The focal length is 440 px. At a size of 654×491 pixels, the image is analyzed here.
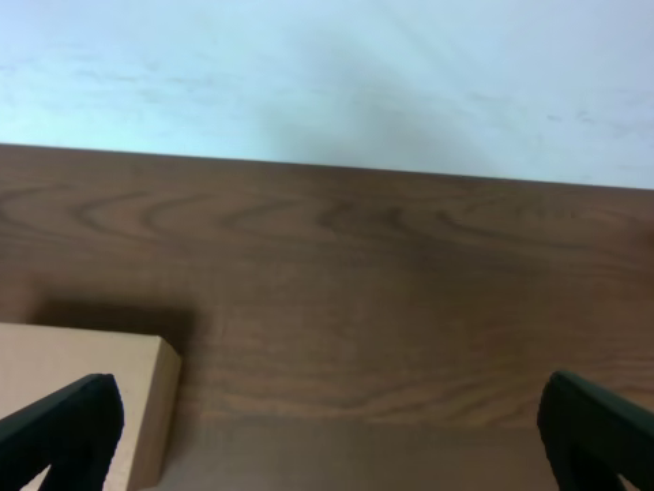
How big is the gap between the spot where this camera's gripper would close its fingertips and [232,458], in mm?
437

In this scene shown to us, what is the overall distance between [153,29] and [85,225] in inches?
10.82

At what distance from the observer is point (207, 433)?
19.01 inches

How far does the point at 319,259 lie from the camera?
0.59m

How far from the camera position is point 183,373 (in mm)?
510

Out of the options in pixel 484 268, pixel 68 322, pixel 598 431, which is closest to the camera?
pixel 598 431

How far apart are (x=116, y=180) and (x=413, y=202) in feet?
1.39

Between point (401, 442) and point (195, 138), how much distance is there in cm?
47.2

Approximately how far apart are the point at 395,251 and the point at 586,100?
0.973 feet

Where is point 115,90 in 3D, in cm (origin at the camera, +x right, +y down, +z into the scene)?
(-26.1, -19.1, 54.1)

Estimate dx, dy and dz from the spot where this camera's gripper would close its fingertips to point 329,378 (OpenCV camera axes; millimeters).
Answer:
(3, 121, 424)

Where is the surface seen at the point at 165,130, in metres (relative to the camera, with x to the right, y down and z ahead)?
(-0.221, -0.158, 0.604)

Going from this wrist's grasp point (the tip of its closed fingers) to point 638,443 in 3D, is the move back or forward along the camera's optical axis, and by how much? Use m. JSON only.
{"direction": "back", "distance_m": 0.028}

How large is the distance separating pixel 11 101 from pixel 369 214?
49.2cm

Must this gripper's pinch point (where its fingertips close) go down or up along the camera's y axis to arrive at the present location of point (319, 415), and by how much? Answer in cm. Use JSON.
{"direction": "down", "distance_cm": 15.7}

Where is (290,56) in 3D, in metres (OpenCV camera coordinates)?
(-0.040, -0.210, 0.490)

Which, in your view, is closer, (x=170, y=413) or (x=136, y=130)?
(x=170, y=413)

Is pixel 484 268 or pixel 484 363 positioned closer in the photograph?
pixel 484 363

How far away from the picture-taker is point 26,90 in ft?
1.79

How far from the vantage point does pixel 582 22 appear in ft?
1.45

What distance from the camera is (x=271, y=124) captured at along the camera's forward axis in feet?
1.93

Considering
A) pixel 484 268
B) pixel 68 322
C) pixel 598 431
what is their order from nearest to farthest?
pixel 598 431
pixel 68 322
pixel 484 268

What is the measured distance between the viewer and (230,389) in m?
0.51

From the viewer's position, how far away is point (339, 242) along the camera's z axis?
0.60 metres

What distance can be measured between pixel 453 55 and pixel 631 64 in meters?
0.20

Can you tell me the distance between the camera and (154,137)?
0.62 meters
